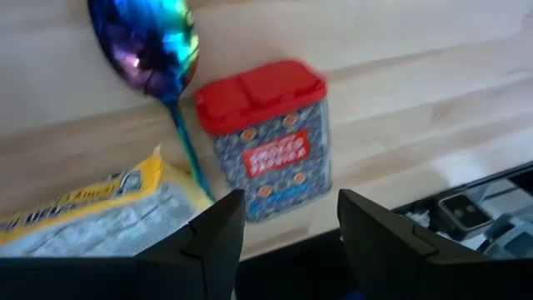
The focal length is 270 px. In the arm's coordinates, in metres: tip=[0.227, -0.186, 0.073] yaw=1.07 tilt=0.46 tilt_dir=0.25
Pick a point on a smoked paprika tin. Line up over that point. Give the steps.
Smoked paprika tin: pixel (261, 107)
Going straight down, the gripper lands at: (263, 143)
Offset right in the image: about 0.000 m
Offset up in the image: about 0.021 m
Image right, in the arm's axes = (cos(yaw), sin(yaw)) = (cos(1.07), sin(1.07)) = (0.480, 0.877)
Image up, in the arm's axes = (-sin(yaw), cos(yaw)) = (-0.877, 0.480)
Move = offset right * image right + offset up * image up = 0.000 * (0.480, 0.877) + 0.021 * (-0.877, 0.480) = (-0.018, 0.010) m
Goal = tip + move = (0.227, -0.186) + (-0.018, 0.010) = (0.209, -0.176) m
Length of the move = sqrt((-0.018)^2 + 0.010^2) = 0.021 m
Lined up to begin with (within 0.02 m)? 0.021 >= 0.02, so no
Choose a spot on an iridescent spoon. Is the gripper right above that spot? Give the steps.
Iridescent spoon: pixel (146, 37)
Going straight down, the gripper lands at: (263, 143)
Offset right in the image: about -0.044 m
Offset up in the image: about 0.050 m
Image right, in the arm's axes = (cos(yaw), sin(yaw)) = (cos(1.07), sin(1.07)) = (0.480, 0.877)
Image up, in the arm's axes = (-sin(yaw), cos(yaw)) = (-0.877, 0.480)
Move = offset right * image right + offset up * image up = -0.044 * (0.480, 0.877) + 0.050 * (-0.877, 0.480) = (-0.065, -0.015) m
Goal = tip + move = (0.227, -0.186) + (-0.065, -0.015) = (0.162, -0.201) m
Length of the move = sqrt((-0.065)^2 + (-0.015)^2) = 0.067 m
Lined up (within 0.02 m)? 0.067 >= 0.02, so no
